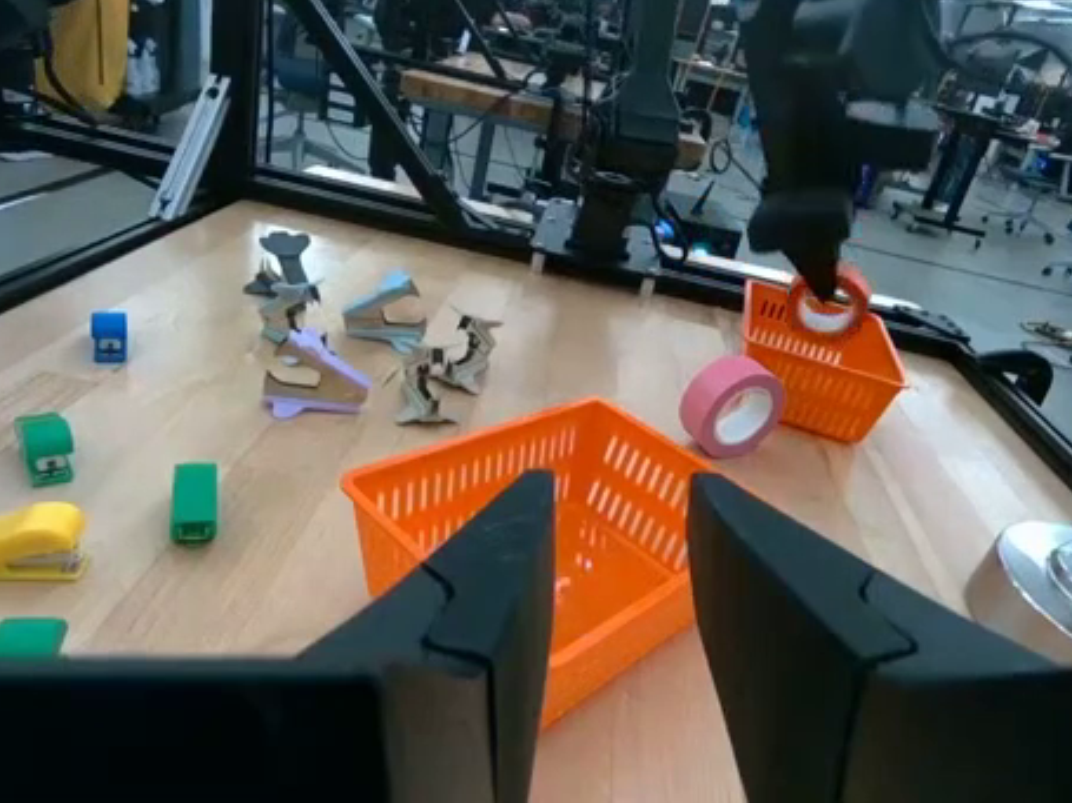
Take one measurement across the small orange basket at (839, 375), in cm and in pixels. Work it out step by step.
Actual size ≈ 10.6 cm
Edges: (746, 343), (898, 392)
Size in the image = sqrt((898 - 746)^2 + (392 - 343)^2) = 160 px
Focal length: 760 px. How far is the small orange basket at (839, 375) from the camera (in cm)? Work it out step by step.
Depth = focal length * actual size / size in the image = 760 * 10.6 / 160 = 50.4 cm
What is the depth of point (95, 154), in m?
0.731
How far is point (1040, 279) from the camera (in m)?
3.789
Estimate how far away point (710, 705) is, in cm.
29.5
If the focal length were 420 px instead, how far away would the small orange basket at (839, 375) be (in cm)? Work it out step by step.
Depth = focal length * actual size / size in the image = 420 * 10.6 / 160 = 27.8 cm
